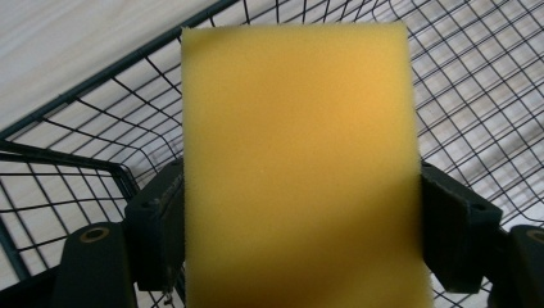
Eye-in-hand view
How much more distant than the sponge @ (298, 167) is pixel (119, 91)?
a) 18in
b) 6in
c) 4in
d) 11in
c
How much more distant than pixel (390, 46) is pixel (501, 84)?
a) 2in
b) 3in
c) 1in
b
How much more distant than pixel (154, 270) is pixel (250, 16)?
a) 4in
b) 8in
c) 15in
a
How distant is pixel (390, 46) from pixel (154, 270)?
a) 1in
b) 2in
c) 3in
c
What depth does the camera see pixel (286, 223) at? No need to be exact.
3in
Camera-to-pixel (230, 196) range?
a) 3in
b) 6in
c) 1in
a
